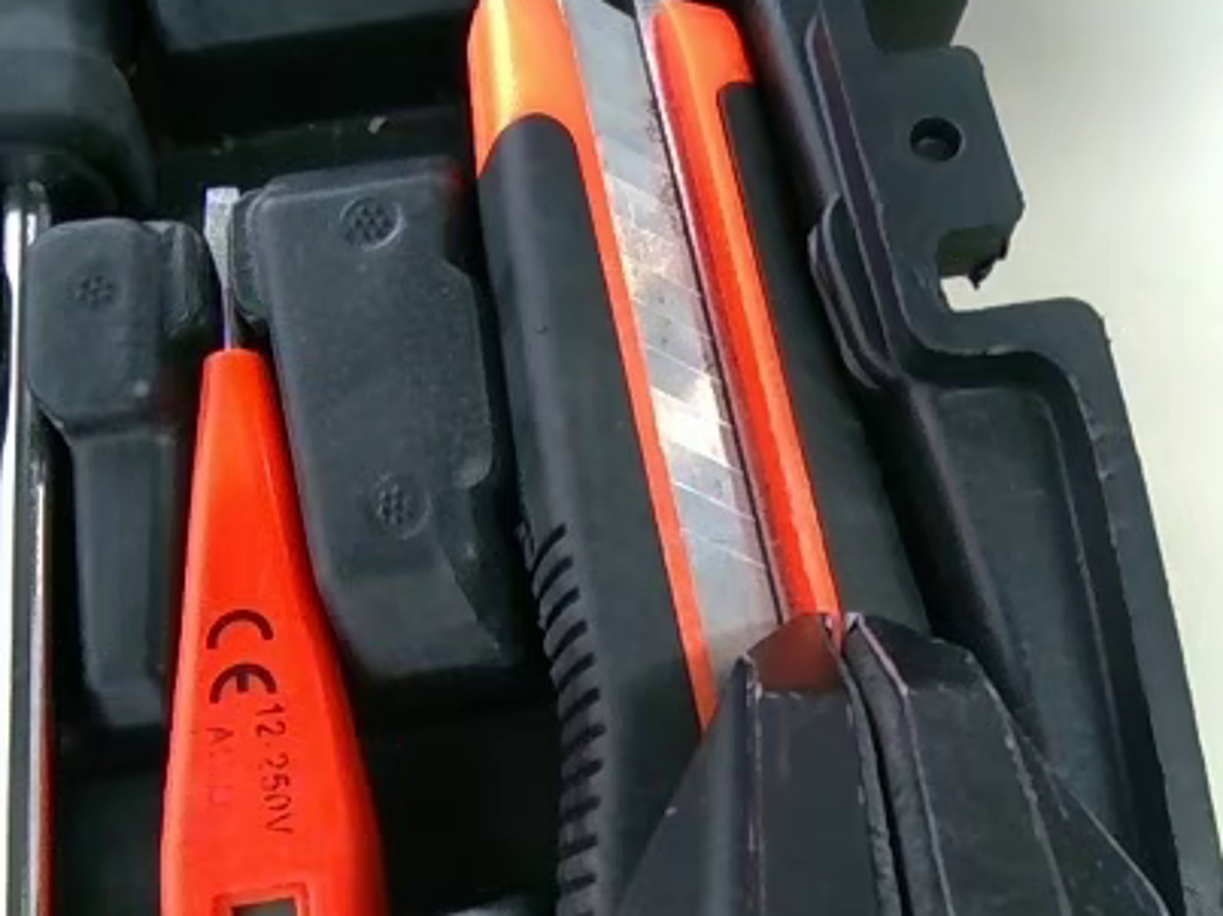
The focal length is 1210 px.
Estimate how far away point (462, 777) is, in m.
0.110
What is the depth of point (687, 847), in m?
0.070
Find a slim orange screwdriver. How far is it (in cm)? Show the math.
Position in the image: (274, 902)
Endpoints: (172, 759), (357, 750)
Apparent size = sqrt((357 - 172)^2 + (759 - 750)^2) = 185 px
Real size ≈ 1.5 cm
Depth = focal length * real size / apparent size = 1210 * 1.5 / 185 = 9.8 cm
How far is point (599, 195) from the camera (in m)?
0.110
